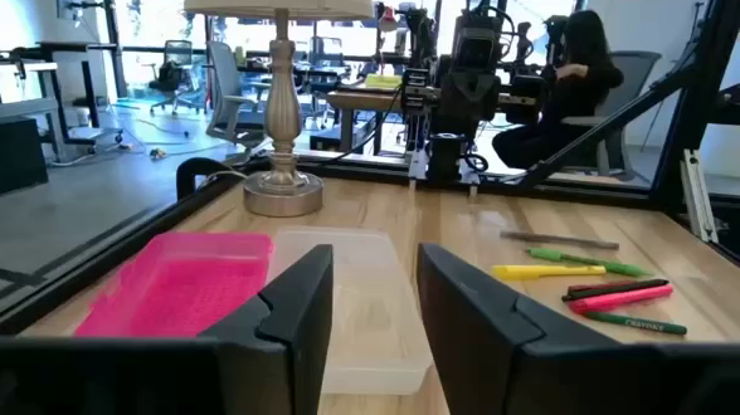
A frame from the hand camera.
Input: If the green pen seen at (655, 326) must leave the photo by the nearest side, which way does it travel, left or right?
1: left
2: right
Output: 2
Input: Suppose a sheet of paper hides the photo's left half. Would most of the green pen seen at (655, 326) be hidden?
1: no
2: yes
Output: 1
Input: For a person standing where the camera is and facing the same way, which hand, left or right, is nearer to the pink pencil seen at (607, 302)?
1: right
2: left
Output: 1
